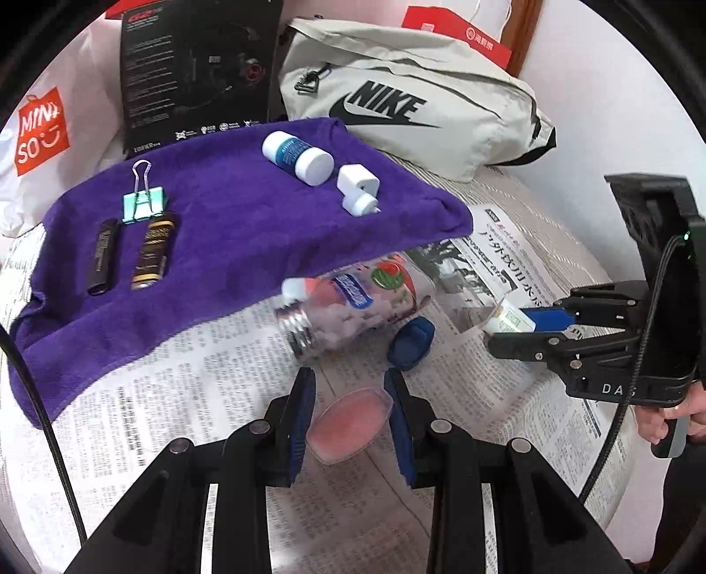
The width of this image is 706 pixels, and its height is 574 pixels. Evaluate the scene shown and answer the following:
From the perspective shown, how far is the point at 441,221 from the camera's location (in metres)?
0.212

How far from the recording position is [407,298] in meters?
0.132

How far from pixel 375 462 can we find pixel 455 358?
0.278 ft

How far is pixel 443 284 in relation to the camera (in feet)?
0.662

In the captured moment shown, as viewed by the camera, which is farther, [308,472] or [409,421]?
[308,472]

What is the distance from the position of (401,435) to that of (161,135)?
41.9cm

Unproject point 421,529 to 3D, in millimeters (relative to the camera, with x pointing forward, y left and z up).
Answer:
(90, -34, -103)

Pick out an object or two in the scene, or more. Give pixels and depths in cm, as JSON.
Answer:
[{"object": "pink lidded case", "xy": [349, 424], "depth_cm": 10.1}, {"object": "newspaper", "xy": [177, 398], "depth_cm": 11.9}]

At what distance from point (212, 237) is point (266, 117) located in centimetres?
25.9

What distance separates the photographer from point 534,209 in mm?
367

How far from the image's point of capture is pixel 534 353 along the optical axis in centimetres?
13.7

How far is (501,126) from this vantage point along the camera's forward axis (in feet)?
0.809

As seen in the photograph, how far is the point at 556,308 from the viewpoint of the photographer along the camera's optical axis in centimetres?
15.2

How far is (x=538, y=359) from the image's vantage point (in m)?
0.134

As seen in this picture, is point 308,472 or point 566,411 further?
point 566,411

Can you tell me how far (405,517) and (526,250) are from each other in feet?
0.936

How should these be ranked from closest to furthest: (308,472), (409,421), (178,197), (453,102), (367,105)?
1. (409,421)
2. (308,472)
3. (178,197)
4. (453,102)
5. (367,105)

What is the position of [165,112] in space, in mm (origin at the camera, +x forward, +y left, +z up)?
(222, 239, 253)
